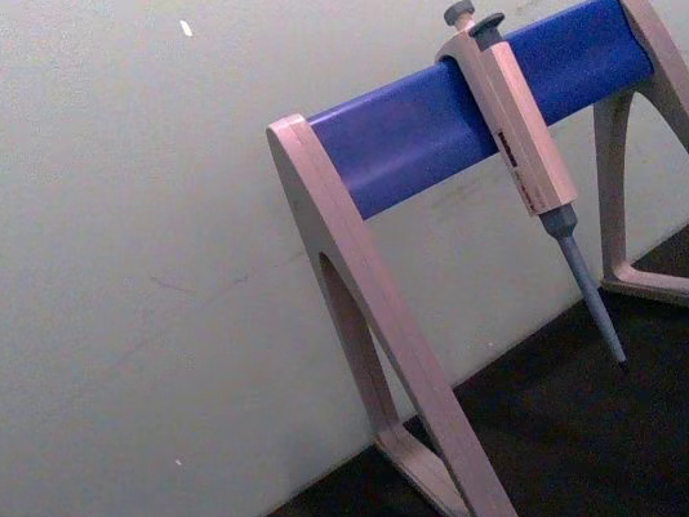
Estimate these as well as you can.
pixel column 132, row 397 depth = 14.8 inches.
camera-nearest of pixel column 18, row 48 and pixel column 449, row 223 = Pixel column 18, row 48.
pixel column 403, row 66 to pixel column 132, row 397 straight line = 12.7 inches.
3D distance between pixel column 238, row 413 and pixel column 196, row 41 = 10.9 inches.
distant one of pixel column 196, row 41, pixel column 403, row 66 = Pixel column 403, row 66.
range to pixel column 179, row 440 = 15.6 inches.
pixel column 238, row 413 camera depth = 16.0 inches.
